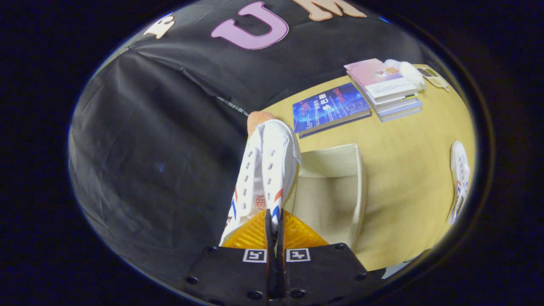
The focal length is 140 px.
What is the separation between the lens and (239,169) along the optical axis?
2.645 feet

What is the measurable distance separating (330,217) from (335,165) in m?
0.16

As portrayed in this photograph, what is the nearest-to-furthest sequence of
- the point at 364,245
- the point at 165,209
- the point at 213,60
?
the point at 364,245, the point at 165,209, the point at 213,60

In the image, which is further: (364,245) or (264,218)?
(364,245)

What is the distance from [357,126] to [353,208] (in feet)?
0.88

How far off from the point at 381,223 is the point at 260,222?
294 mm

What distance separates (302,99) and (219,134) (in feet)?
1.61

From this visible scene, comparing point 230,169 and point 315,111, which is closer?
point 315,111

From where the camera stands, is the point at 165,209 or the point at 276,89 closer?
the point at 165,209

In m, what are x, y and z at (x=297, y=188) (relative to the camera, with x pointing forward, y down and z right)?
(0.400, 0.101, 0.063)

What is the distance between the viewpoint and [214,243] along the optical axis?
0.57 metres

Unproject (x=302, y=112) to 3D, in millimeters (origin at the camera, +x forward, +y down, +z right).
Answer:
(470, -189, 96)

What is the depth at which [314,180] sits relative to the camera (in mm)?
374

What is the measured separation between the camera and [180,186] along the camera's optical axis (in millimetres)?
519

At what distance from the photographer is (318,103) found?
444 mm

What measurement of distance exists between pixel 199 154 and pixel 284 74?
2.083 feet

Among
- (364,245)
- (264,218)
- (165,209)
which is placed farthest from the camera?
(165,209)

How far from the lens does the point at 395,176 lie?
0.787 feet

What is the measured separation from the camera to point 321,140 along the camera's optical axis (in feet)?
1.38

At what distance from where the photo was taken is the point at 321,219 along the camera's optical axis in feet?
1.04

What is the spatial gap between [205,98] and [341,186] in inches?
32.31

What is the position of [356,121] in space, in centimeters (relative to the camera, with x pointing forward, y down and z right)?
(36.2, -13.0, 24.7)

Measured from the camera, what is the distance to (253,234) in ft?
0.30
